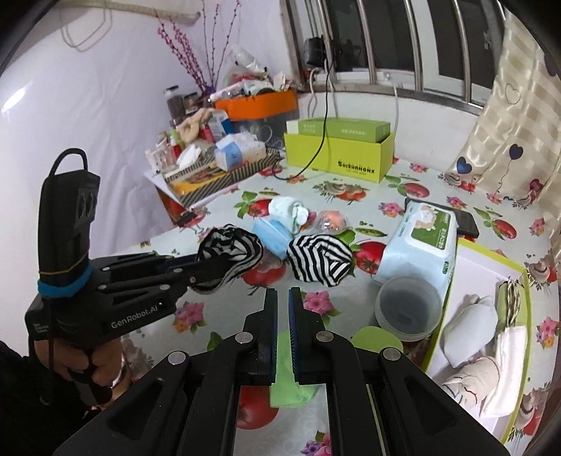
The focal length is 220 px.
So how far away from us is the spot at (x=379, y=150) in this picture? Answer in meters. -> 0.401 meters or so.
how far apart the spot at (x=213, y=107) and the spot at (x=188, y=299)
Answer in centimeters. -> About 79.4 centimeters.
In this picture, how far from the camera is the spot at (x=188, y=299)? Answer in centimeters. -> I'd estimate 28.9 centimeters.
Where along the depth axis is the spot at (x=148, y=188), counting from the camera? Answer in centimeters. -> Its depth is about 100.9 centimeters.
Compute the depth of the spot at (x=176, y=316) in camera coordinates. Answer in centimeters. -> 26.8 centimeters from the camera.
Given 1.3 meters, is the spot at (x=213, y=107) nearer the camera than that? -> yes
